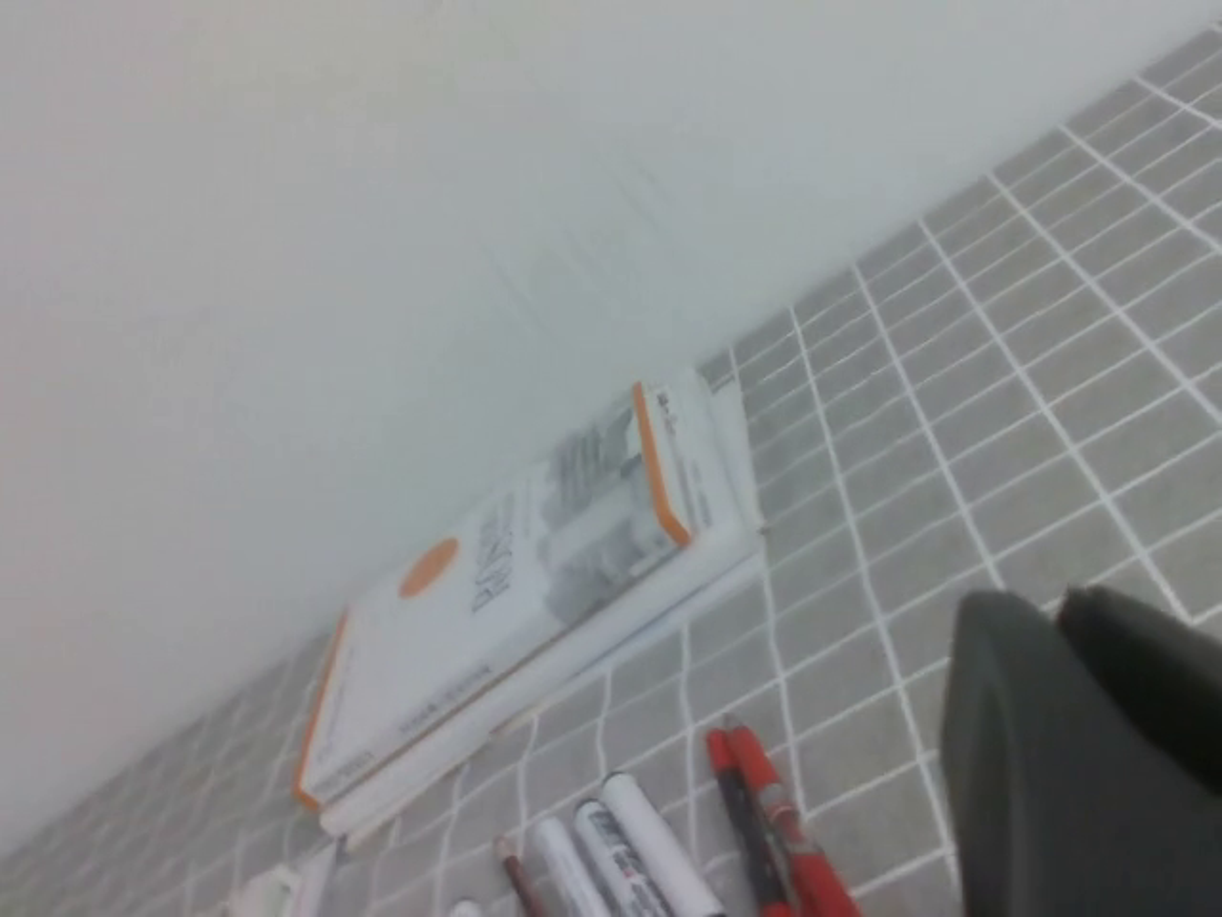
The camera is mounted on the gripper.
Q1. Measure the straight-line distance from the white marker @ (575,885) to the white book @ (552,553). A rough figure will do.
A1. 217 millimetres

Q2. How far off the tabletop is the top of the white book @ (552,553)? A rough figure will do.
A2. 39 millimetres

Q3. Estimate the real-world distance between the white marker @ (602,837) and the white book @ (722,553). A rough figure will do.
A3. 157 millimetres

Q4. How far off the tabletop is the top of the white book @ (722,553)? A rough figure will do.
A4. 19 millimetres

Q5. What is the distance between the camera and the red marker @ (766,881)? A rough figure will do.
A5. 387 millimetres

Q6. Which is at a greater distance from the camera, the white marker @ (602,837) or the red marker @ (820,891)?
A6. the white marker

